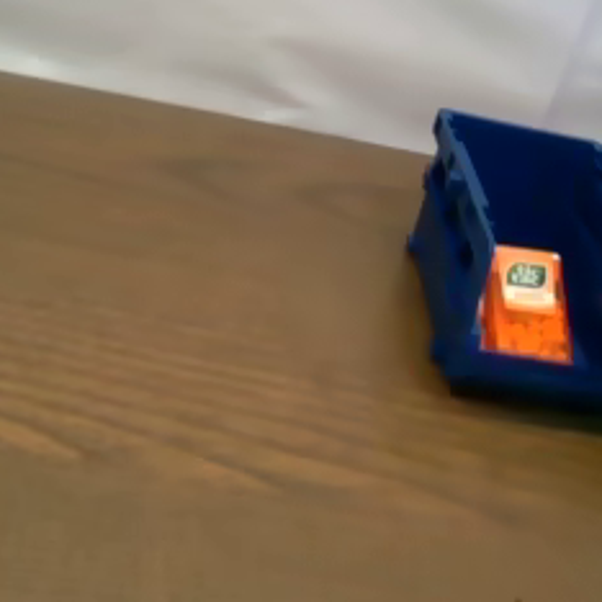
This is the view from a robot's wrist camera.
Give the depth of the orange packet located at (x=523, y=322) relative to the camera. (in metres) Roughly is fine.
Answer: Depth: 0.39 metres.
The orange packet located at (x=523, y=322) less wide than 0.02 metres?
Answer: no
